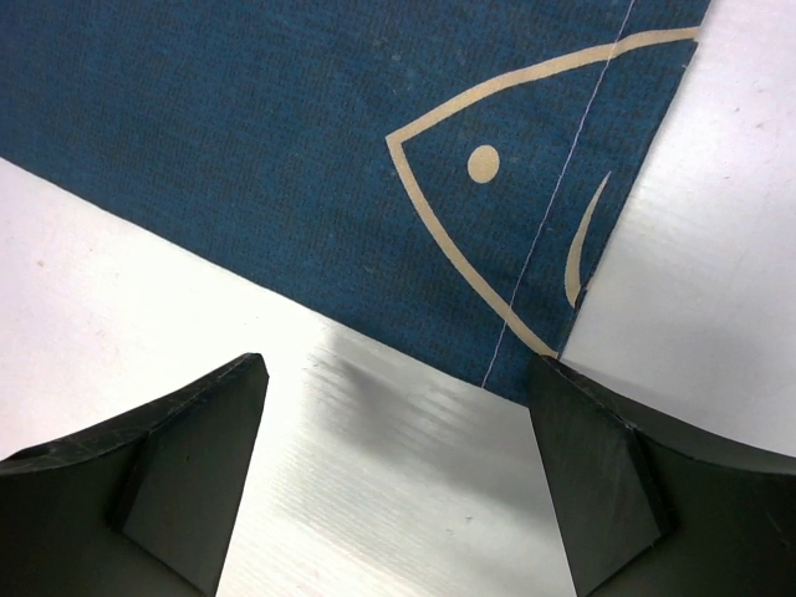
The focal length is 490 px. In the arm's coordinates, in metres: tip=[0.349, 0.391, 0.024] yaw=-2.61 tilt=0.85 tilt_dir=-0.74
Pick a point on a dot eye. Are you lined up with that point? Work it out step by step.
Dot eye: pixel (485, 158)
Spot straight below the gripper: (409, 356)
Gap right in the picture ≈ 0.025 m
Gap up in the picture ≈ 0.063 m
Picture right, in the arm's axes = (cos(yaw), sin(yaw)) = (cos(-2.61), sin(-2.61)) = (-0.862, -0.507)
Picture up, in the arm's axes = (-sin(yaw), cos(yaw)) = (0.507, -0.862)
Move = gap right · picture right + gap up · picture up = 0.025 · (-0.862, -0.507) + 0.063 · (0.507, -0.862) = (0.010, -0.067) m
New position = tip + move = (0.349, 0.391) + (0.010, -0.067) = (0.359, 0.324) m
Length of the move = √(0.010² + (-0.067)²) = 0.068 m
Lined up (within 0.02 m)? 0.068 ≥ 0.02, so no
